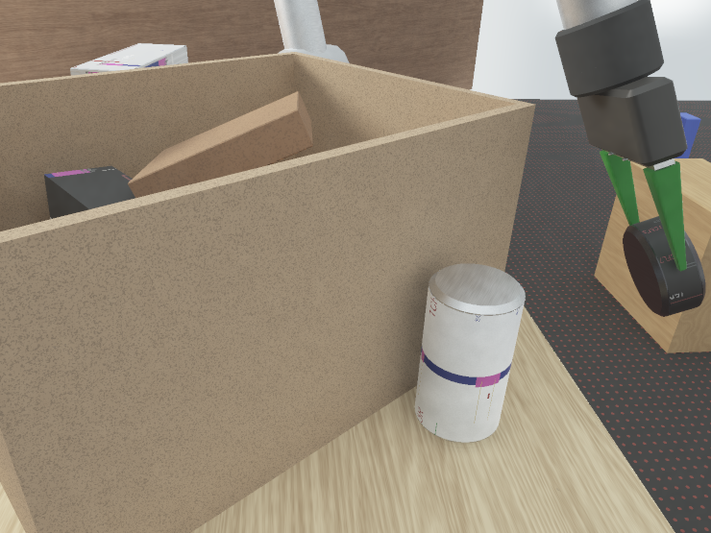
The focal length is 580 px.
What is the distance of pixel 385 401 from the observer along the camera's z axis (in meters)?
0.466

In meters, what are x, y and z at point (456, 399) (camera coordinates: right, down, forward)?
(0.072, 0.094, 0.412)

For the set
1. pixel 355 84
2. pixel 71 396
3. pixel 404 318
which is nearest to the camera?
pixel 71 396

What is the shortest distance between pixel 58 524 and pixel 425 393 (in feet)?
0.818

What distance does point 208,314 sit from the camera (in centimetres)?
30.4

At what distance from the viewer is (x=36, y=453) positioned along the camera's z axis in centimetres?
26.4

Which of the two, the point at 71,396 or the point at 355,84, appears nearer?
the point at 71,396

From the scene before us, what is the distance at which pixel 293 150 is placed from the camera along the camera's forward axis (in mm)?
406

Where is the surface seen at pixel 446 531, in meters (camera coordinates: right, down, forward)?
(0.058, 0.169, 0.369)

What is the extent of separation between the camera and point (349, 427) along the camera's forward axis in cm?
44.3

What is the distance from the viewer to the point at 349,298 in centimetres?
38.3

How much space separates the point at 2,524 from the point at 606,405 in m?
1.650

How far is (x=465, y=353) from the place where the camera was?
393 mm

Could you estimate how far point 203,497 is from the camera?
1.168ft

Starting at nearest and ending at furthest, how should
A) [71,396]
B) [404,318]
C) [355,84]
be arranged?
[71,396]
[404,318]
[355,84]

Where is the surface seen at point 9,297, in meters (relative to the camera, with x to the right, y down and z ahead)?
(-0.138, 0.012, 0.230)

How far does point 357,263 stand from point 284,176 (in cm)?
9.2

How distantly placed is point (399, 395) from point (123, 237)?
28.8 cm

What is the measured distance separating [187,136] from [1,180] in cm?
17.2

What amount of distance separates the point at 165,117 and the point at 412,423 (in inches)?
14.30

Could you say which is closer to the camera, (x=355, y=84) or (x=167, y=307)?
(x=167, y=307)

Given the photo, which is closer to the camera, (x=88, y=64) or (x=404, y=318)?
(x=404, y=318)

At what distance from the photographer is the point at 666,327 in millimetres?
1921
